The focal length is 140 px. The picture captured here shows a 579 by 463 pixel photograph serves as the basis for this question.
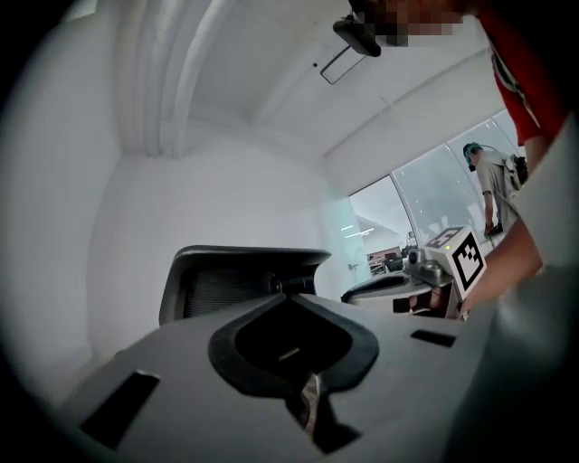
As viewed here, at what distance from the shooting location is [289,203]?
159.4cm

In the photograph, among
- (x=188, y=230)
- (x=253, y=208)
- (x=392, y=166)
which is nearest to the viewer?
(x=188, y=230)

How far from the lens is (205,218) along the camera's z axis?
98.7 centimetres

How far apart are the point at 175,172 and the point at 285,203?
1138 mm

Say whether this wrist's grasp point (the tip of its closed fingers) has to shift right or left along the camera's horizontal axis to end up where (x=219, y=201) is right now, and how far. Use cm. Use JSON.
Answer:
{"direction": "left", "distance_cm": 61.0}

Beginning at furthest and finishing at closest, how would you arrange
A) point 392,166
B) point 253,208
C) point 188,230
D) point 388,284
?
point 392,166 → point 253,208 → point 188,230 → point 388,284

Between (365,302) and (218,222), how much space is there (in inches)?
44.49

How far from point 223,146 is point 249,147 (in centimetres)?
34.0

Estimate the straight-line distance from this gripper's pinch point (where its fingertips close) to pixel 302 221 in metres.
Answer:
1.528

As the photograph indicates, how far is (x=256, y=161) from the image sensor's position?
149.3 cm

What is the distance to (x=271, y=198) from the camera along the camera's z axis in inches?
57.45

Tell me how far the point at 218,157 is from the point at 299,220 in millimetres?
1120

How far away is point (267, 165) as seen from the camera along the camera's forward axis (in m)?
1.582

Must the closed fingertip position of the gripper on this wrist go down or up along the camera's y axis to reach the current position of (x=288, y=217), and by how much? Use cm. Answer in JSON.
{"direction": "up", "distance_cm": 20.7}

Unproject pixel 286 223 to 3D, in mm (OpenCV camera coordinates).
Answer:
(-26, -81, 1465)

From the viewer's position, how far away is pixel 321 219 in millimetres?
1844

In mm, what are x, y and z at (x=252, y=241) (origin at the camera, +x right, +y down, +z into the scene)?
(-317, 94, 1182)

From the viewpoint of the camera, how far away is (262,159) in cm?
156.4

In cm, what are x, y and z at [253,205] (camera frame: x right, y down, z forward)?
(-34.2, -25.1, 130.0)

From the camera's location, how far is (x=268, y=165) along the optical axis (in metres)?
1.587

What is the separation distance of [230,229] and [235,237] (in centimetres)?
8.2

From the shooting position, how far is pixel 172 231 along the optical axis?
2.623 feet

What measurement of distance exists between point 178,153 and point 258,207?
87.2 cm

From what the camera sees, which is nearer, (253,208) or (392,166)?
(253,208)

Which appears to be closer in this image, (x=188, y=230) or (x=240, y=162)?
(x=188, y=230)

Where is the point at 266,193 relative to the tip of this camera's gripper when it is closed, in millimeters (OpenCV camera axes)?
(-250, -468, 1327)
